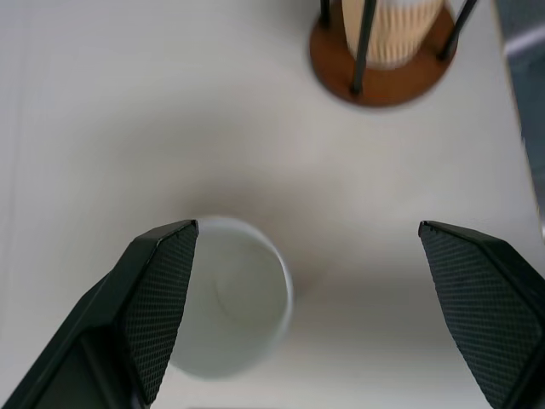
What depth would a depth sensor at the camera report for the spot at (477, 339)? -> 7.6 centimeters
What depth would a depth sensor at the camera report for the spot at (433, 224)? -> 9.6 centimeters
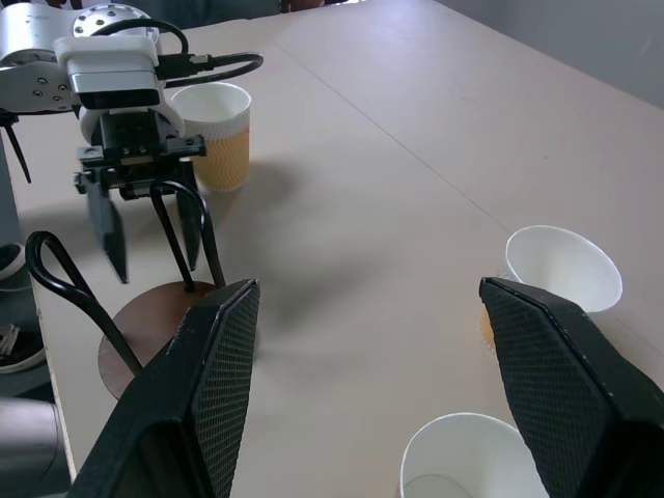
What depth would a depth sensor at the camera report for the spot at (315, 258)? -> 36.3 centimeters
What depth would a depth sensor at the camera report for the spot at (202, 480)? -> 6.3 centimeters
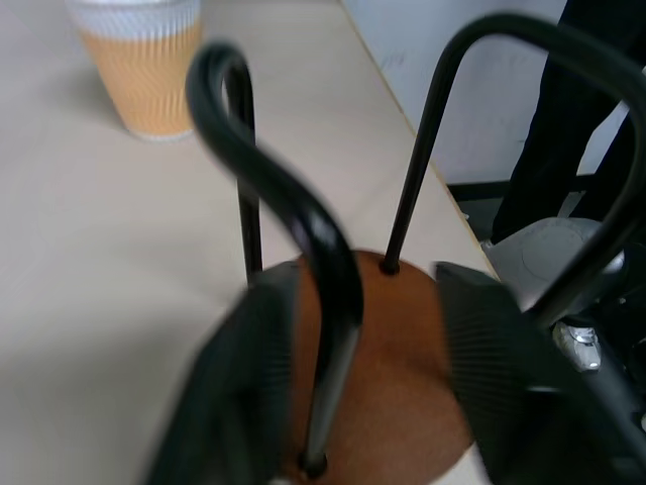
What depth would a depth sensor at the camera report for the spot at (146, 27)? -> 20.3 centimeters
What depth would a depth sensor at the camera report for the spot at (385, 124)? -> 29.2 centimeters
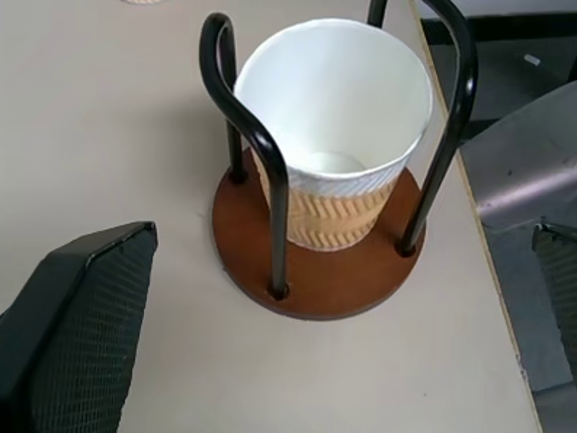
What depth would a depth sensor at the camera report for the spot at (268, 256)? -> 27.0 centimeters
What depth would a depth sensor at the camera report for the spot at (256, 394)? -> 25.6 centimeters
